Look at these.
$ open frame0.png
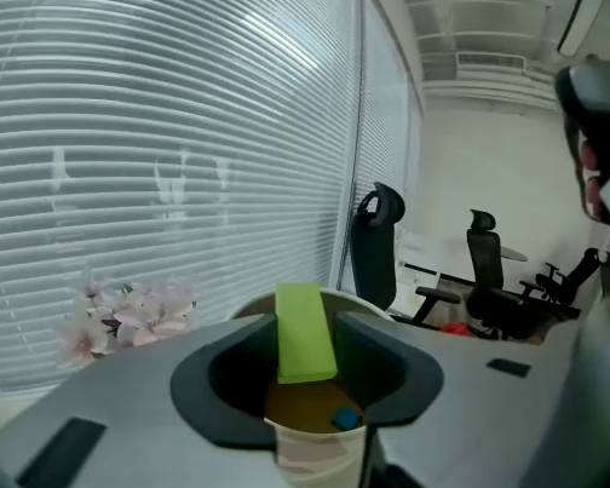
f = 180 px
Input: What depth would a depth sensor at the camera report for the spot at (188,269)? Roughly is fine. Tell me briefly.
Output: Estimated at 310 millimeters.
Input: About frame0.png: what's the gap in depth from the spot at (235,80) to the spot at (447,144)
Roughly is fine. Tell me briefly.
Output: The spot at (447,144) sits 1818 millimeters further back.
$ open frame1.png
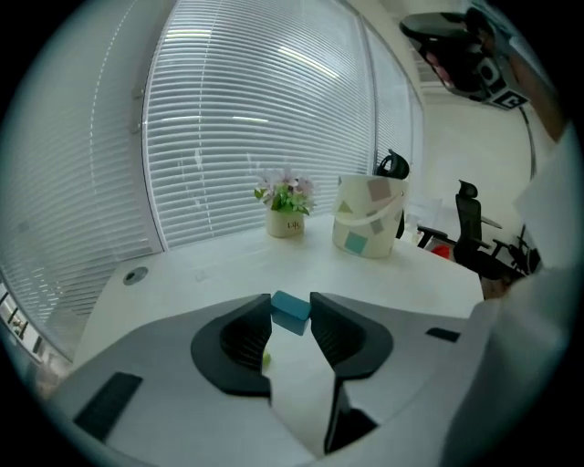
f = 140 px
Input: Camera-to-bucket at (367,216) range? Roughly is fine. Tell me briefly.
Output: Looks like 275 millimeters.
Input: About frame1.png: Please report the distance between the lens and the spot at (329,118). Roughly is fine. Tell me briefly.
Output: I'd say 494 millimeters.
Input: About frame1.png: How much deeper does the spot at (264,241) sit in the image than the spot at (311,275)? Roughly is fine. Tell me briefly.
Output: Just about 122 millimeters.
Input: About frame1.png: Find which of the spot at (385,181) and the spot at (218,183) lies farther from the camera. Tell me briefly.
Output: The spot at (218,183) is the farther one.
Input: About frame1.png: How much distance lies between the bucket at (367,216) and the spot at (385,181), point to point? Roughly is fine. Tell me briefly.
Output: Looks like 83 millimeters.
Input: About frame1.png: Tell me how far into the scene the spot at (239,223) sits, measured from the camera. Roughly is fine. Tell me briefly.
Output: It's 429 millimeters away.
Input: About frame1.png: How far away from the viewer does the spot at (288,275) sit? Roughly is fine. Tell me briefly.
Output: It's 254 millimeters away.
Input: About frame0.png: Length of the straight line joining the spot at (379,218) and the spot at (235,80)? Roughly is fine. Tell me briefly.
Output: Best guess: 566 millimeters.
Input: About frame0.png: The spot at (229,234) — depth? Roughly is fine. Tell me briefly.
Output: 364 millimeters or so.
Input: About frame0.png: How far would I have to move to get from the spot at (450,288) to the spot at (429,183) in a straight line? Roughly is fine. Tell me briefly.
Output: roughly 1663 millimeters
